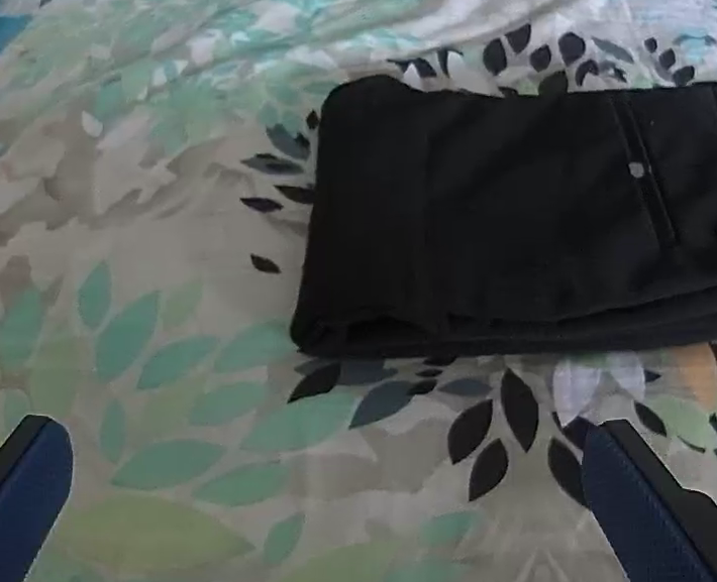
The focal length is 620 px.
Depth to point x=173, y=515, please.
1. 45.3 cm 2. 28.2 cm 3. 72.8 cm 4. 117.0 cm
2
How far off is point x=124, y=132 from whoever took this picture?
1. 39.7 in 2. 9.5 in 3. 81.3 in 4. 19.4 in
4
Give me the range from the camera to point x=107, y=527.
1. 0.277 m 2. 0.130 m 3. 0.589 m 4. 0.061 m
1
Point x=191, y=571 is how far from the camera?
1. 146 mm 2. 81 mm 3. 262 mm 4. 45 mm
3
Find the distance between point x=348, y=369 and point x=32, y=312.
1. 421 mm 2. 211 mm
2
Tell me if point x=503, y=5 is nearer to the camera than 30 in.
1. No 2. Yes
2
